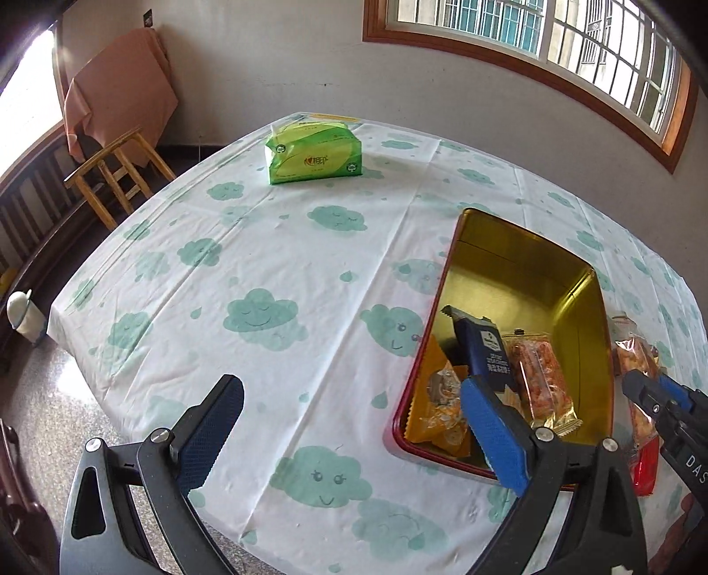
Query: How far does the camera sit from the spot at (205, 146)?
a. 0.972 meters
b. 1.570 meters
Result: b
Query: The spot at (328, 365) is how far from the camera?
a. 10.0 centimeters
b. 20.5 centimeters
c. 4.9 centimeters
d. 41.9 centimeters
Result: b
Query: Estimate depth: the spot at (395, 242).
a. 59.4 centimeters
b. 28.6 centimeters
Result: b
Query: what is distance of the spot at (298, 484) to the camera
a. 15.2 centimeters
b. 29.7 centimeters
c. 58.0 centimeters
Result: a
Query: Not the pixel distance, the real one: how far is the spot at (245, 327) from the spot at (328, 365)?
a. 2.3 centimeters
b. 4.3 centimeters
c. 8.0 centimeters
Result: c
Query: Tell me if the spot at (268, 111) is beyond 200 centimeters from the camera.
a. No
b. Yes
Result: a
